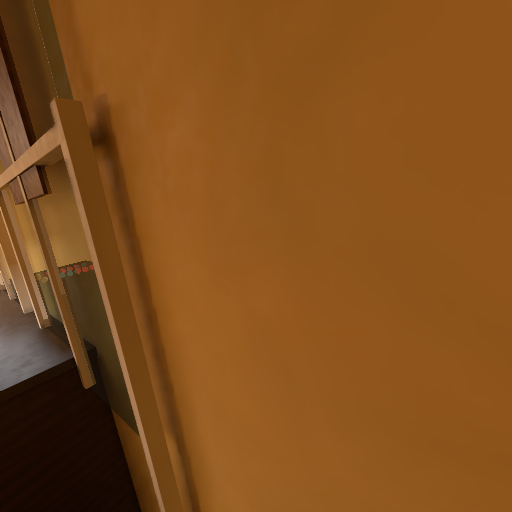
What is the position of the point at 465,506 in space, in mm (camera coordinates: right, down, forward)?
(236, 282, 304)

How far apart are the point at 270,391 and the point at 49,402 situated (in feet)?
3.472

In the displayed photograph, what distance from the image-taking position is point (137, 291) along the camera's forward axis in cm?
72.0

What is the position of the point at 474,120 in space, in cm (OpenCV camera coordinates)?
(17.7, -11.0, 21.9)

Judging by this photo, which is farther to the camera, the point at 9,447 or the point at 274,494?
the point at 9,447

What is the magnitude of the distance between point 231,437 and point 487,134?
2.212 ft

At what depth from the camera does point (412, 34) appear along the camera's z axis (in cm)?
23.0

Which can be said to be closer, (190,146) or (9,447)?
(190,146)

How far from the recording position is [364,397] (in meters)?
0.353

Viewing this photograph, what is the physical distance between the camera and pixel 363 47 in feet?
0.837

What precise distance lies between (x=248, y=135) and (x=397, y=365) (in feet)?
1.121

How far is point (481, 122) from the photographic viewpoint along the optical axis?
217 millimetres

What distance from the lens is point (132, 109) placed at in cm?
52.1

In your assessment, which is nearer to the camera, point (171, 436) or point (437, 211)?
point (437, 211)

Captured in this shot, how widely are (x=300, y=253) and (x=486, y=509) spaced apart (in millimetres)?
342

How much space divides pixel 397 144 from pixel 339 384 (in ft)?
1.008

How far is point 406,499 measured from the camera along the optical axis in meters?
0.351

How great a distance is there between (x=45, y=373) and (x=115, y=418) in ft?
1.311

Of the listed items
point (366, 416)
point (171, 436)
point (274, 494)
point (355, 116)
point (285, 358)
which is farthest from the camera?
point (171, 436)

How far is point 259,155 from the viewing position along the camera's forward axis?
0.361m

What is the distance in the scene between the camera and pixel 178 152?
466mm

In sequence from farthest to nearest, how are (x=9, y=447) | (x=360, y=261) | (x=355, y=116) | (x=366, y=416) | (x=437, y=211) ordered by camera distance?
(x=9, y=447) → (x=366, y=416) → (x=360, y=261) → (x=355, y=116) → (x=437, y=211)

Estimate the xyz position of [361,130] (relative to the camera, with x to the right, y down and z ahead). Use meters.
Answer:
(0.107, -0.127, 0.274)
